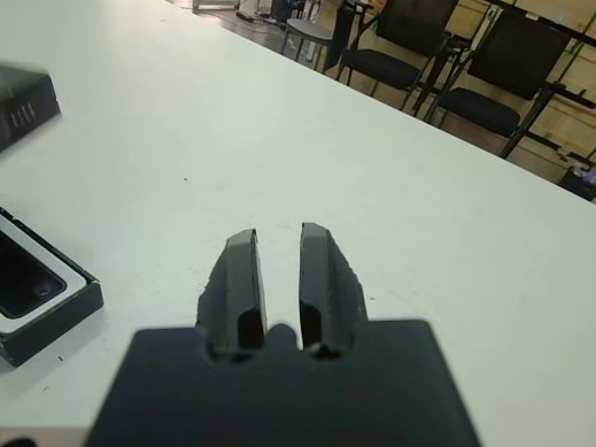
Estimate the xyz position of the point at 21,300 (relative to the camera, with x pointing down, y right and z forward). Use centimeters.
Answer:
(3.6, -12.9, 15.2)

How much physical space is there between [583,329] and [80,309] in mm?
372

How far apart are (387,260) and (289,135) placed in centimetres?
20.4

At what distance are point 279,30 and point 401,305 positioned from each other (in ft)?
12.544

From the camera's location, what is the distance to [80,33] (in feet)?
1.590

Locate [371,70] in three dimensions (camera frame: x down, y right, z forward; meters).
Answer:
(-0.890, 0.428, 2.077)

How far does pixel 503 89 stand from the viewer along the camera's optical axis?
2193mm

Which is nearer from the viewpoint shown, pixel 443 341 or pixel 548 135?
pixel 443 341

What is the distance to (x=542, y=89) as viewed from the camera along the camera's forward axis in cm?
212.2

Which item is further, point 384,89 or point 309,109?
point 384,89

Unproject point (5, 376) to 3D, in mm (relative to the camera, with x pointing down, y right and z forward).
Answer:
(69, -133, 145)

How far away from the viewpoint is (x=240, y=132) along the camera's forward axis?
385 mm

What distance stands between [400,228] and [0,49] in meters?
0.488

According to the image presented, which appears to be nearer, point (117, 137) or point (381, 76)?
point (117, 137)

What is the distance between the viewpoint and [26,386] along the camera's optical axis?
0.473 ft

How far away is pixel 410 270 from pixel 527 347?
99mm

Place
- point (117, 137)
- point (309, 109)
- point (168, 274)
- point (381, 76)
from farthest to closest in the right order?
point (381, 76)
point (309, 109)
point (117, 137)
point (168, 274)

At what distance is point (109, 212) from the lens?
0.242 meters

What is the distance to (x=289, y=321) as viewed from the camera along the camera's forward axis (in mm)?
206

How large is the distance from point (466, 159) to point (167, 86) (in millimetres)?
415

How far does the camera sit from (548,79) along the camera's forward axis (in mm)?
2135

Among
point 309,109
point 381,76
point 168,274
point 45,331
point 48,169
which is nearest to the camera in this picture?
point 45,331

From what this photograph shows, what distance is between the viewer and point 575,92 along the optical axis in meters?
2.082
